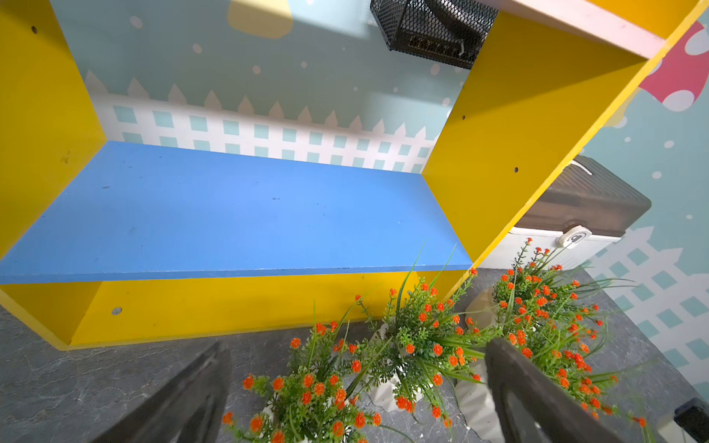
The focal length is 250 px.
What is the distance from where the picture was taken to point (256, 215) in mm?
315

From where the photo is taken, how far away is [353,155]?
2.123 ft

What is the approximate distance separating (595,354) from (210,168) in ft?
2.435

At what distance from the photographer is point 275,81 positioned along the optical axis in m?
0.493

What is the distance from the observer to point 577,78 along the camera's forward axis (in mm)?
235

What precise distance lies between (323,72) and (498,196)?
0.398m

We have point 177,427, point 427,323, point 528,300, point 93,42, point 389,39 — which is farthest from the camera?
point 93,42

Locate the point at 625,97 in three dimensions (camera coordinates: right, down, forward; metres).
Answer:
(0.230, -0.099, 0.208)

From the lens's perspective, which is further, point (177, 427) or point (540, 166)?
point (540, 166)

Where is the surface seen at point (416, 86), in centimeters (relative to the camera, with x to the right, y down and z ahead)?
(14.2, -28.9, 56.5)

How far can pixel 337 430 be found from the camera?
18.7 cm

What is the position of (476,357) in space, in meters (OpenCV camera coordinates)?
(0.122, 0.126, 0.253)

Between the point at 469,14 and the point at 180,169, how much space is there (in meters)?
0.439

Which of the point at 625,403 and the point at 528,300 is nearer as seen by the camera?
the point at 528,300

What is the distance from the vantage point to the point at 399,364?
26.8cm

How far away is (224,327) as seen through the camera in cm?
34.7

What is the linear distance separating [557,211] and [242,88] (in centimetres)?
63.9

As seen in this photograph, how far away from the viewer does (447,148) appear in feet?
1.355

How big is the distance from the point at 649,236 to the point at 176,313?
0.959 m

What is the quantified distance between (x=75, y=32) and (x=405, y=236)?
587mm

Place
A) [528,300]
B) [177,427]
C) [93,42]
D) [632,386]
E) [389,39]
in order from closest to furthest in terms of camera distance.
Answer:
[177,427] → [528,300] → [389,39] → [93,42] → [632,386]

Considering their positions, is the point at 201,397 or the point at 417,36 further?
the point at 417,36

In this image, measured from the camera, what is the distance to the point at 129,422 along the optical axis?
0.064 m
